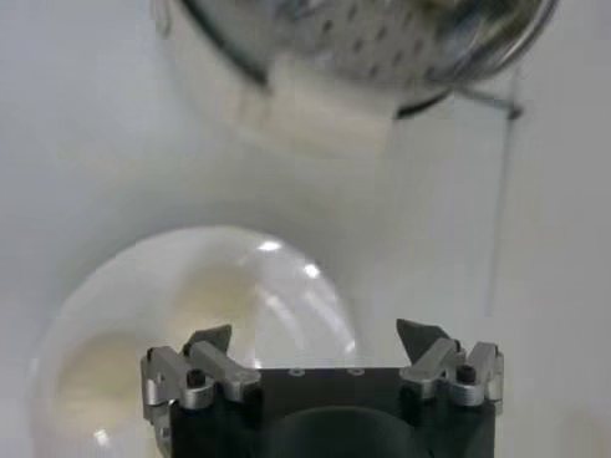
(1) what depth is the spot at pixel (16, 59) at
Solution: 36.1 centimeters.
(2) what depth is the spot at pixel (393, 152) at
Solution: 49.0 centimeters.
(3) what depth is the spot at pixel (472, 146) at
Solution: 52.8 centimeters.
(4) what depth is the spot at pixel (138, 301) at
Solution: 37.8 centimeters.
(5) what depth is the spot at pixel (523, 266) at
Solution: 54.3 centimeters.
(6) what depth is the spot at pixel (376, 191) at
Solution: 48.0 centimeters.
